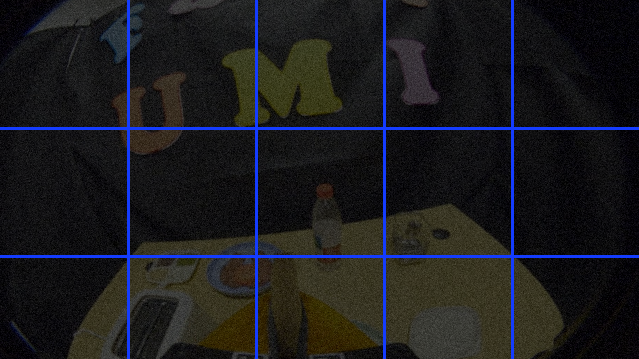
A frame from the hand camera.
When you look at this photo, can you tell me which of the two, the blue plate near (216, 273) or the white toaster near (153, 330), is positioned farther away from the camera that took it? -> The blue plate.
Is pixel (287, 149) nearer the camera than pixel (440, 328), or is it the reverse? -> Pixel (440, 328).
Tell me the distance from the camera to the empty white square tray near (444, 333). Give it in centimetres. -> About 25.5cm.
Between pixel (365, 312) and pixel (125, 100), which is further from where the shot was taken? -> Pixel (125, 100).
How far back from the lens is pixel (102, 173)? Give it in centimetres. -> About 57.3cm.
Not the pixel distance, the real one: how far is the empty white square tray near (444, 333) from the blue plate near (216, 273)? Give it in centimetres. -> About 55.2cm.
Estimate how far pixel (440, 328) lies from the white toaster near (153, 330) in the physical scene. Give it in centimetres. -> About 46.7cm.
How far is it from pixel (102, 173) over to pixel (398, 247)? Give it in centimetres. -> About 108.0cm.
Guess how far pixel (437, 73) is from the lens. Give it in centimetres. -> About 68.6cm.
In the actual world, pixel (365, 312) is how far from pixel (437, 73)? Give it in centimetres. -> About 92.0cm.
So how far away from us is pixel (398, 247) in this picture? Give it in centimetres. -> About 50.0cm.
